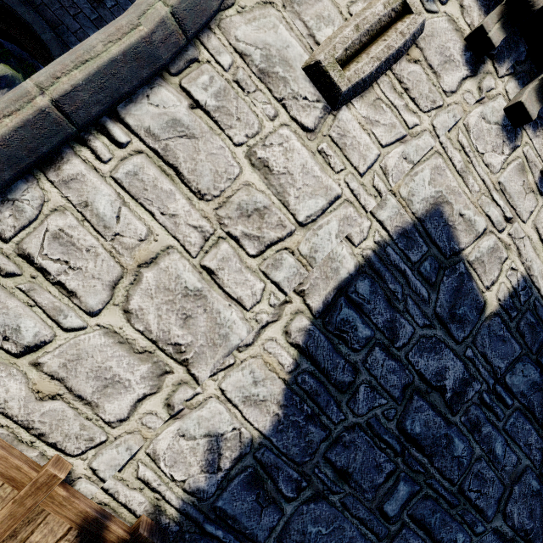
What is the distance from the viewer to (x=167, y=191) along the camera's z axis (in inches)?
96.3

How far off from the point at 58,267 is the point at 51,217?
41 centimetres

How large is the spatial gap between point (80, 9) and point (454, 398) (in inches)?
315

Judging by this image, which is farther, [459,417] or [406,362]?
[459,417]

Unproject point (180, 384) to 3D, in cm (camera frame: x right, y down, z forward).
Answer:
(-85, 105, 252)

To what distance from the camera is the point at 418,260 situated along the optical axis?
3.22 meters

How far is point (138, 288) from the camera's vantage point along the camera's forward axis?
2408mm

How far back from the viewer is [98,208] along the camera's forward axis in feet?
7.57

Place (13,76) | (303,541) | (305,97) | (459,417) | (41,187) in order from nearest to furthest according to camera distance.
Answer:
(41,187) < (305,97) < (303,541) < (459,417) < (13,76)

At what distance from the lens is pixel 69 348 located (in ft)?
7.49

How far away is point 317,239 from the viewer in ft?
9.31

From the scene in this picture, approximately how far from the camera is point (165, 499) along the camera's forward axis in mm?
2551

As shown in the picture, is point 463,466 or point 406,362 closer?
point 406,362

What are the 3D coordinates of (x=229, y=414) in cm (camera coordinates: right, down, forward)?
(-42, 141, 269)

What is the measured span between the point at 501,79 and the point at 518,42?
54cm

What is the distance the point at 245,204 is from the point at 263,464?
2.64 metres

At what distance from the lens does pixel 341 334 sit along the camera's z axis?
2.98 metres

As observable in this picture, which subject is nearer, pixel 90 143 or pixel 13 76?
pixel 90 143

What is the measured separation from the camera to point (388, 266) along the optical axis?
3.11 meters

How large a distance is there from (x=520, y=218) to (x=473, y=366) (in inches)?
81.3

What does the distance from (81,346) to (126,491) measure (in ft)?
4.59

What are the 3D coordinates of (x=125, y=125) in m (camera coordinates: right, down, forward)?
(-1.26, -1.26, 2.34)

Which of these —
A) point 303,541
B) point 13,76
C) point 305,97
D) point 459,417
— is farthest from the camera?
point 13,76
